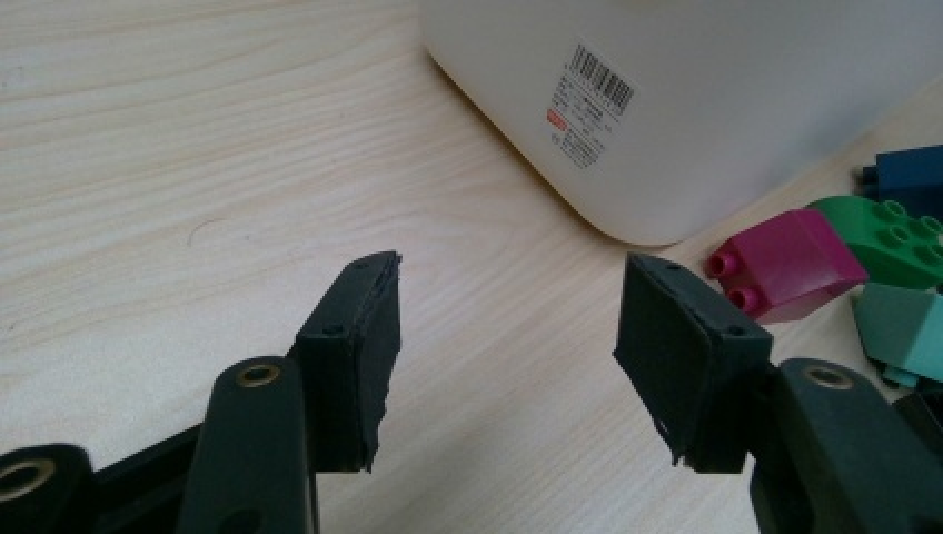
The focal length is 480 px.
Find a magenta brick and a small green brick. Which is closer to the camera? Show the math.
Magenta brick: pixel (783, 265), depth ~ 17.0 cm
Small green brick: pixel (892, 239), depth ~ 19.4 cm
Depths: 17.0 < 19.4
Closer to the camera: magenta brick
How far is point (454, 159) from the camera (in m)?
0.201
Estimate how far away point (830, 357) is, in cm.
18.1
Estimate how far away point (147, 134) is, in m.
0.177
